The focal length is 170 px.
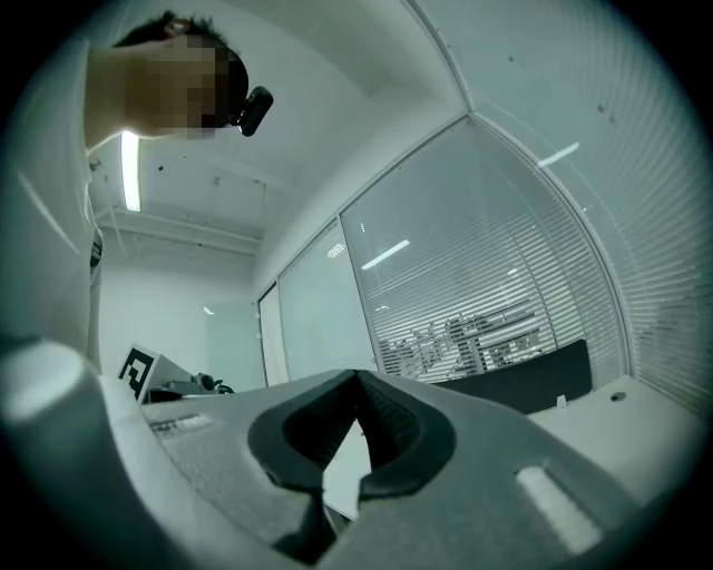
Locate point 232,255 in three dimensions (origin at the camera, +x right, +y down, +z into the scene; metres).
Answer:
(-2.015, -0.464, 2.320)

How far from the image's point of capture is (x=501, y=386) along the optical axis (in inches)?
19.31

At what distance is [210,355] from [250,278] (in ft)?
4.166

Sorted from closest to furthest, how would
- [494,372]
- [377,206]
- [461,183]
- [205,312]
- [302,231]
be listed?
1. [494,372]
2. [461,183]
3. [377,206]
4. [302,231]
5. [205,312]

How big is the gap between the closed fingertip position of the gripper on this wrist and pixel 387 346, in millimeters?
874

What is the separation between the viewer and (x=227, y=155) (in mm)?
1349

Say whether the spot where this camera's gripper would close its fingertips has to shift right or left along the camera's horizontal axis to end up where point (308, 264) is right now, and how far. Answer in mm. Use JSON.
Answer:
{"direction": "left", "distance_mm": 452}

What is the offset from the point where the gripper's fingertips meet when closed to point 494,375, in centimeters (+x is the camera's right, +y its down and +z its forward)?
(55.9, 31.8, 41.6)

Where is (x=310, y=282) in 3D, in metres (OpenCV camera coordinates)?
(-0.418, -0.018, 1.445)

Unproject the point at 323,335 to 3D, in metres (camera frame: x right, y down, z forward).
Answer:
(-0.263, 0.395, 1.249)

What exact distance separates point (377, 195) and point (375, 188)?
61 millimetres

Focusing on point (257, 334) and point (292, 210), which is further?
point (257, 334)

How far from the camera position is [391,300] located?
930mm

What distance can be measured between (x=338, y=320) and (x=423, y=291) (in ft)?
2.070

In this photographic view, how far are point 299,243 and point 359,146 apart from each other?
1072mm

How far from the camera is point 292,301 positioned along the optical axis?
1617 mm

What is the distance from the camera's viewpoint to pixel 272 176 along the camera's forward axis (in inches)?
69.62

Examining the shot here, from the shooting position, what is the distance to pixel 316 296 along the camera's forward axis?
1.362 meters

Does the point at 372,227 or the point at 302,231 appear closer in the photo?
the point at 372,227

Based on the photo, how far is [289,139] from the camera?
1.469 m

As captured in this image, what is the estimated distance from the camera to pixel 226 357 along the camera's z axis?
70.87 inches

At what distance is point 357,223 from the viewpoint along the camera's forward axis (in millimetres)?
1171

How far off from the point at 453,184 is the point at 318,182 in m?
1.348

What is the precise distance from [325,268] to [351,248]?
0.959ft

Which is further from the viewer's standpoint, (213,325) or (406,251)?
(213,325)

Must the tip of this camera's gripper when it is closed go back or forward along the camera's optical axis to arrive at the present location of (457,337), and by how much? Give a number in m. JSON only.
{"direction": "forward", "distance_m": 0.575}

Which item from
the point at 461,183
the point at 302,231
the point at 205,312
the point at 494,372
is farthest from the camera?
the point at 205,312
